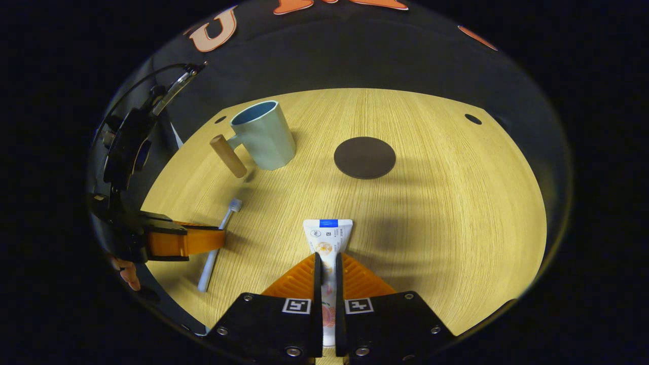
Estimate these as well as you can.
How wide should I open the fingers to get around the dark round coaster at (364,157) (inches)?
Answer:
The real width of the dark round coaster at (364,157) is roughly 4.4 inches.
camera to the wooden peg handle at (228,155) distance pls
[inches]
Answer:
In this image, the depth of the wooden peg handle at (228,155) is roughly 8.4 inches.
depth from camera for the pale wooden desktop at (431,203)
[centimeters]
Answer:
In camera coordinates, the pale wooden desktop at (431,203) has a depth of 20.5 centimeters.
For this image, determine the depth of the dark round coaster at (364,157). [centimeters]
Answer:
In camera coordinates, the dark round coaster at (364,157) has a depth of 27.1 centimeters.
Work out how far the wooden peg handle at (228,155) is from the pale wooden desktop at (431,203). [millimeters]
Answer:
The 3D distance between the wooden peg handle at (228,155) and the pale wooden desktop at (431,203) comes to 319 millimeters.
